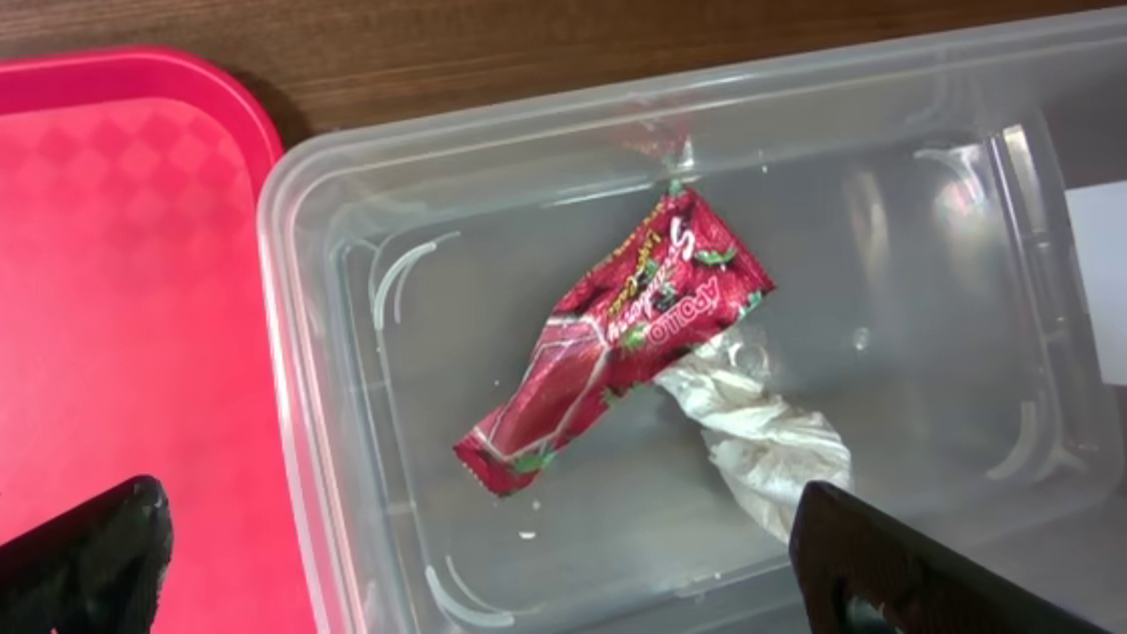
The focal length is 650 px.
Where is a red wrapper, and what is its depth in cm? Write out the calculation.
Position in the image: (617, 359)
Edge pixels: (470, 471), (732, 230)
Apparent span = √((732 - 470)² + (471 - 230)²) = 356 px
True span ≈ 13.7 cm
Depth = focal length · true span / apparent span = 650 · 13.7 / 356 = 25.0 cm
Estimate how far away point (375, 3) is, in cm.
25.8
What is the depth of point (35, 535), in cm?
7.2
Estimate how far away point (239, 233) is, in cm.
24.0
